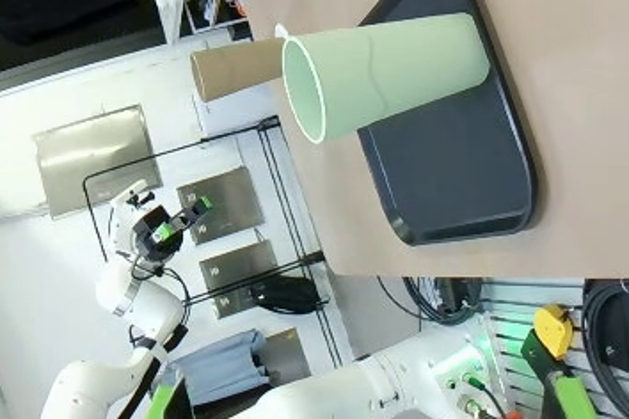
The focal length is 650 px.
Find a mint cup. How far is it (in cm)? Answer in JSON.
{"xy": [349, 79], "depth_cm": 47.1}
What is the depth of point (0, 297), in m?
3.661
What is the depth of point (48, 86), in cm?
394.3
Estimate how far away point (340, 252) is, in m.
1.121
